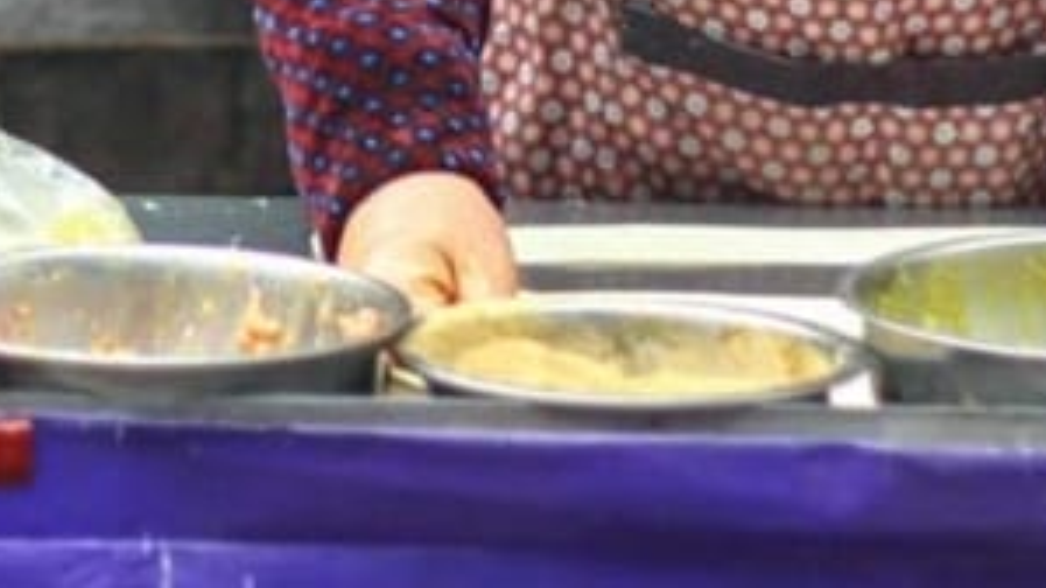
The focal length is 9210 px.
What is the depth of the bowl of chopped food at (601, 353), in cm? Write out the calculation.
Edges: (400, 341), (861, 368)
Actual size ~ 21.3 cm
Apparent size = sqrt((861 - 400)**2 + (368 - 341)**2) = 462 px
Depth = focal length * actual size / apparent size = 9210 * 21.3 / 462 = 424.6 cm
